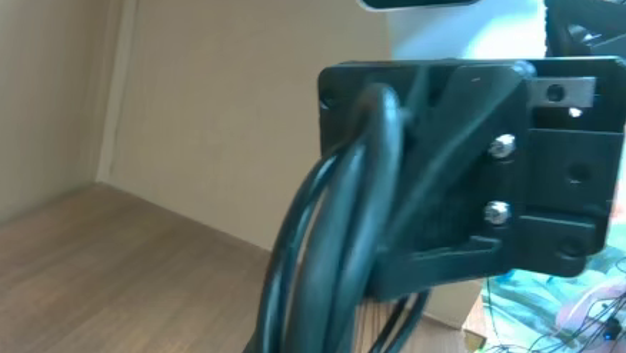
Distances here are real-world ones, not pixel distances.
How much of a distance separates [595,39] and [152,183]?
0.883 meters

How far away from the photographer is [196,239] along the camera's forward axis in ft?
2.902

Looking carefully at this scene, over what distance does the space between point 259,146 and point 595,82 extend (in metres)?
0.756

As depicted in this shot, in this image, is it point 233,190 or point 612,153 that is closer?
point 612,153

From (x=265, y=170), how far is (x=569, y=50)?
720 mm

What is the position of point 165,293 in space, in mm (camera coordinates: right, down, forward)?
(-232, 184, 709)

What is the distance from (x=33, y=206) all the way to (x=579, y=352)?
2.608m

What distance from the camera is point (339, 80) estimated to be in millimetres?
169

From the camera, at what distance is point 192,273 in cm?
77.7

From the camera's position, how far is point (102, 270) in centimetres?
71.1

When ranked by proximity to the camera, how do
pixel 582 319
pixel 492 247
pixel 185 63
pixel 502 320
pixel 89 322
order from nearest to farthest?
pixel 492 247 → pixel 89 322 → pixel 185 63 → pixel 582 319 → pixel 502 320

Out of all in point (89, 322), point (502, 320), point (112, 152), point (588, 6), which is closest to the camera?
point (588, 6)

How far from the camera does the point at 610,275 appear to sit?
2.324 m

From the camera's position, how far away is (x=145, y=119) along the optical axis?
914mm

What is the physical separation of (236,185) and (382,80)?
78.0 centimetres

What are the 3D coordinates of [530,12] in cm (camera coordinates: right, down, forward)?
(7.0, -5.3, 15.3)

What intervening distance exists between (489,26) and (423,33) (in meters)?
0.021

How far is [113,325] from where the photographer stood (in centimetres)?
61.5

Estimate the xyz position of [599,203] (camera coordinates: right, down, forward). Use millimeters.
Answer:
(88, 8, 147)

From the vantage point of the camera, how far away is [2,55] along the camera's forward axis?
25.16 inches

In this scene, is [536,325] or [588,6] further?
[536,325]

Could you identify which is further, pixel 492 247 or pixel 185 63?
pixel 185 63

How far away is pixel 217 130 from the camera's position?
886mm
